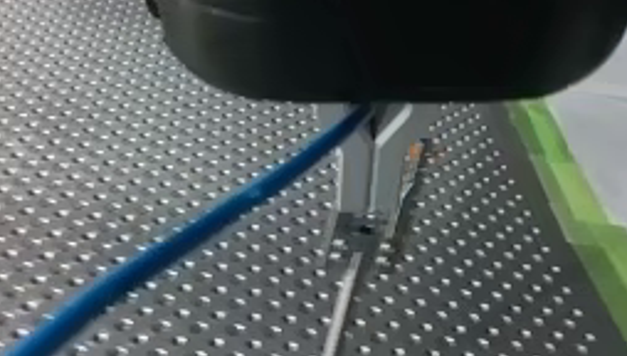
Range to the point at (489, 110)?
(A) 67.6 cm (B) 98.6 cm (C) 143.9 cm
(A)
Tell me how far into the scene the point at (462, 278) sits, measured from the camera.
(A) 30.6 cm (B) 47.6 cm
(B)
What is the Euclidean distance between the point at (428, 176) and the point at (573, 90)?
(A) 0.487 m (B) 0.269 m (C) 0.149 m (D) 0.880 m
(B)
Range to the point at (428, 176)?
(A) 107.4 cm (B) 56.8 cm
(B)
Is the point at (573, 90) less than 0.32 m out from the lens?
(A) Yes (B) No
(B)
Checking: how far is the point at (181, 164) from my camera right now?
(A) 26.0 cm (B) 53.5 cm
(B)
